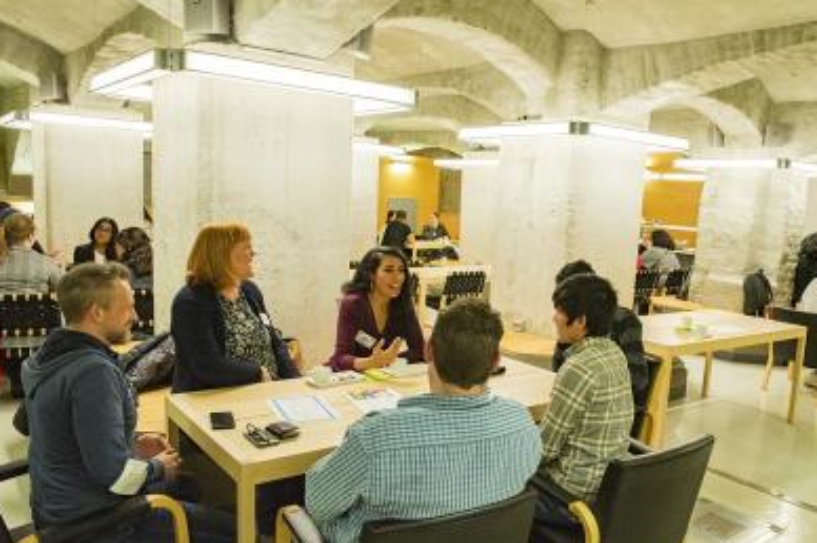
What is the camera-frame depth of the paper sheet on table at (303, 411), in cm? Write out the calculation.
Edge pixels: (276, 413), (330, 406)
True span across the view ≈ 21.4 cm
Apparent span = √((330 − 276)² + (413 − 406)²) = 54 px
Focal length ≈ 700 px
Distance from the camera = focal length × true span / apparent span = 700 × 21.4 / 54 = 277.4 cm
